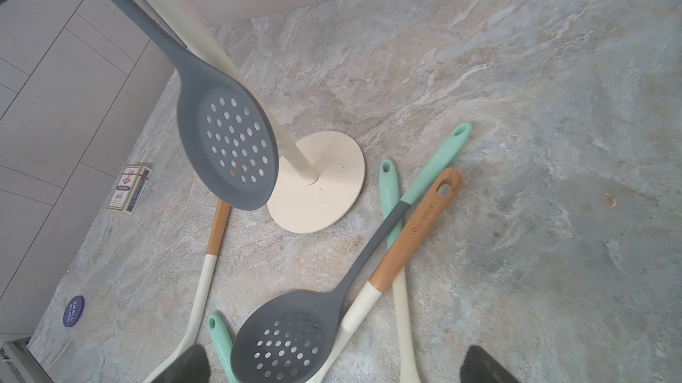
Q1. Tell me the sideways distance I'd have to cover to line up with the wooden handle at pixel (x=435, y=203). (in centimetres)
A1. Right 9.2cm.

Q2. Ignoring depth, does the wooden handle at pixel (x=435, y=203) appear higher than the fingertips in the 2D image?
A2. Yes.

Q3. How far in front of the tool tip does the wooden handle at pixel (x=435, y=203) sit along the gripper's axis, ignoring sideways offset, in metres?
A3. Around 0.161m.

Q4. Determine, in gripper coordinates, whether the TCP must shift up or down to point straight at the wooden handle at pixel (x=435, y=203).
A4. Down.

